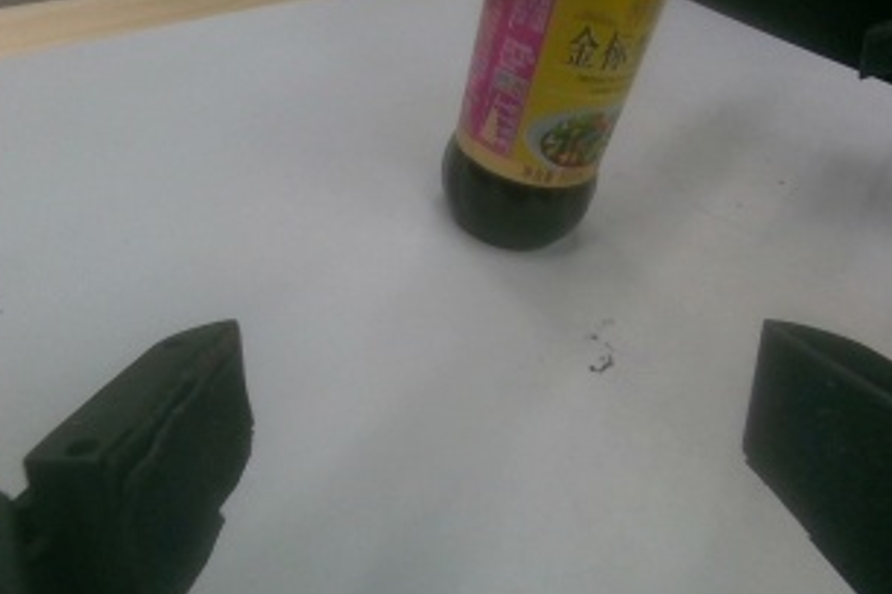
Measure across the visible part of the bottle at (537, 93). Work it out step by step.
Actual size ≈ 5.5 cm
Endpoints: (470, 77), (618, 114)
Size in pixels = √((618 − 470)² + (114 − 77)²) = 153 px
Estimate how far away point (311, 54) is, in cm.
36.3
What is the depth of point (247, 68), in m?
0.338
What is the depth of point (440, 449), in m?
0.199
